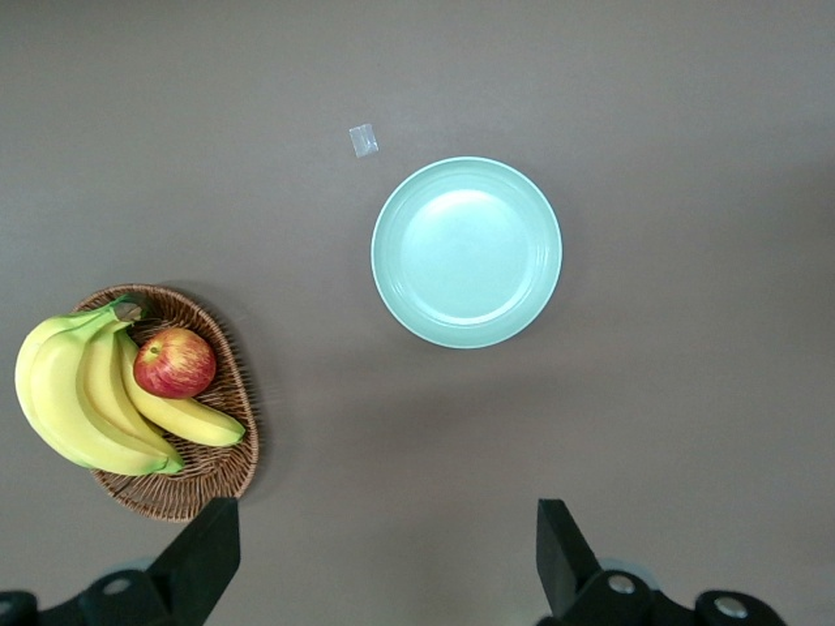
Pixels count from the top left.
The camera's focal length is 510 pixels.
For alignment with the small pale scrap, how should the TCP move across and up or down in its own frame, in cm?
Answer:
Slide 5.1 centimeters left and 21.8 centimeters up.
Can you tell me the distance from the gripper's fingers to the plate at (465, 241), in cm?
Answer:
It's 40.4 centimeters.
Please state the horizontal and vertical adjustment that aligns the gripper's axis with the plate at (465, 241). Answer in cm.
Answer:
Go 5.6 centimeters right and 11.0 centimeters up.
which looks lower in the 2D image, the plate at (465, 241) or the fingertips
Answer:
The fingertips are lower in the 2D image.
